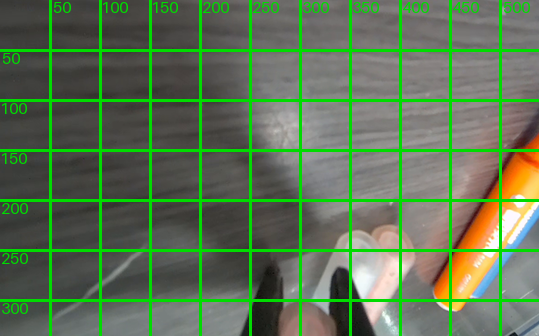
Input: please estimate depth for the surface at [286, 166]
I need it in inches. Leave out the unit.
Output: 2.9
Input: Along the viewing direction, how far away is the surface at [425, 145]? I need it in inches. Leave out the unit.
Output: 3.6
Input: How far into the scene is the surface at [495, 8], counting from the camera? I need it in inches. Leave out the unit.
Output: 2.6
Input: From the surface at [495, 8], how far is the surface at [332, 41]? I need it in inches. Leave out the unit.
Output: 1.8
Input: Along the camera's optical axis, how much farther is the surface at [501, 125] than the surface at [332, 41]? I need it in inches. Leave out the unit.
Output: 1.8
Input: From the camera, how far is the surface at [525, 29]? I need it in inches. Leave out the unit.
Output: 3.0
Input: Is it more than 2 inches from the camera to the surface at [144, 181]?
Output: Yes
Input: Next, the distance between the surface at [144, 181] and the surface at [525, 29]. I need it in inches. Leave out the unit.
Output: 4.1
